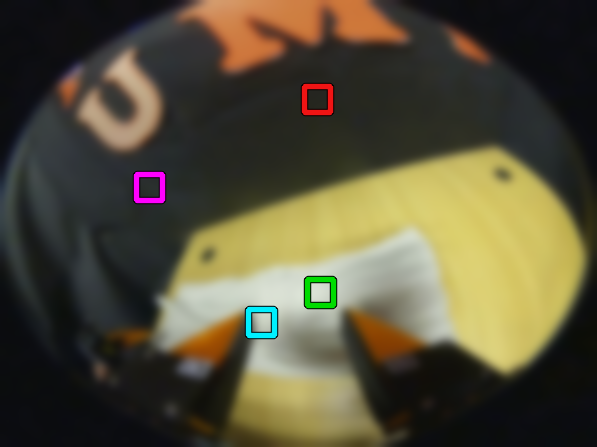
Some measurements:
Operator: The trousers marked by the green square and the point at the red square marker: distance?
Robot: 39.0 cm
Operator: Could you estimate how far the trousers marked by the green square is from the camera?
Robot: 29.6 cm
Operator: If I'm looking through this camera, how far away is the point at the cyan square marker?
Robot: 28.3 cm
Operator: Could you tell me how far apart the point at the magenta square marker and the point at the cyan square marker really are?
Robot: 50.6 cm
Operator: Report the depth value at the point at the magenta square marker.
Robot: 44.8 cm
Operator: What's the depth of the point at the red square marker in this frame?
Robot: 30.8 cm
